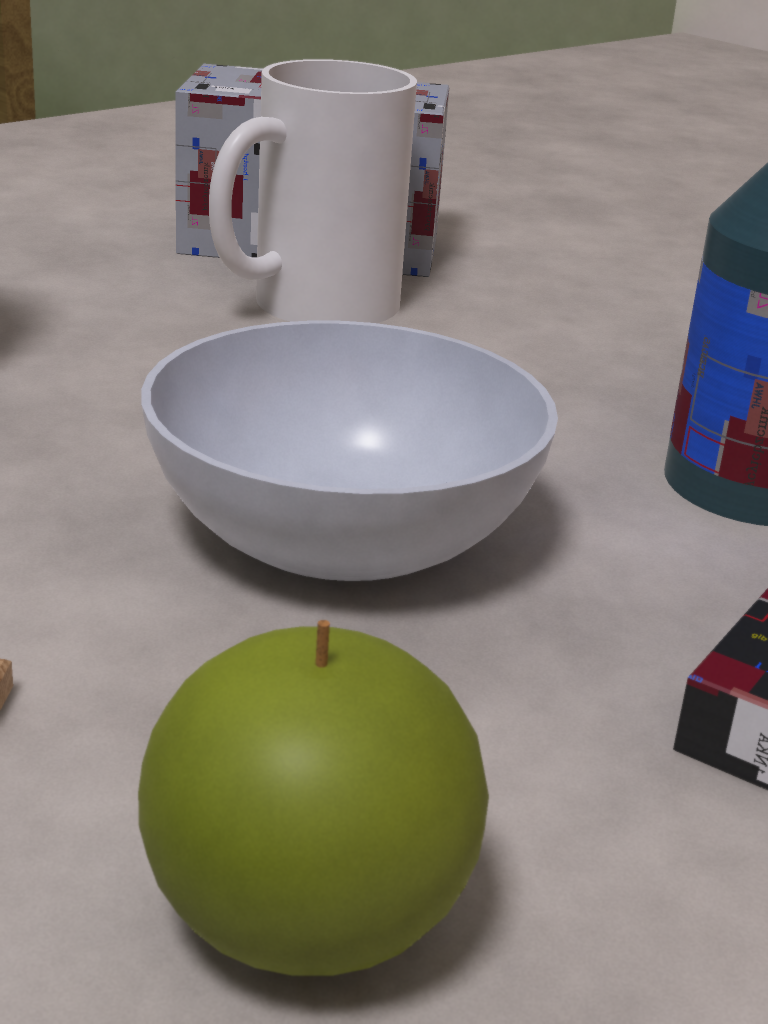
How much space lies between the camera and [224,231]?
62.1 cm

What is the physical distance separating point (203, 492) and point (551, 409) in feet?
0.390

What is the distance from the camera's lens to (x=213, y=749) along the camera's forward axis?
0.287m

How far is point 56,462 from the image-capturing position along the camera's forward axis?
1.717ft

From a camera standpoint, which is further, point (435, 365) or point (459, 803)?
point (435, 365)

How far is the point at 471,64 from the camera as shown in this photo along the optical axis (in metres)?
1.208

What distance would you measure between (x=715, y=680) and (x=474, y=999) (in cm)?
11.5

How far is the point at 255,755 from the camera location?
0.929 feet

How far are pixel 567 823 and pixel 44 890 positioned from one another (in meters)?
0.130

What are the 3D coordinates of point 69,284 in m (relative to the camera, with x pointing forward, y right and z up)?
(0.685, -0.150, 0.108)

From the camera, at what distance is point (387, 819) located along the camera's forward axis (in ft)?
0.925

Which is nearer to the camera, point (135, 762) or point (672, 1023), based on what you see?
point (672, 1023)

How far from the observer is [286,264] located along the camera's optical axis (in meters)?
0.650

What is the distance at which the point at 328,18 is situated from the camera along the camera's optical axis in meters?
3.148

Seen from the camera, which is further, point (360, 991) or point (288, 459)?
point (288, 459)

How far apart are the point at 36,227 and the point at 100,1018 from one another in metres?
0.535

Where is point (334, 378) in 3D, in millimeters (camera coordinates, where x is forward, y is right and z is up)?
(527, -18, 49)
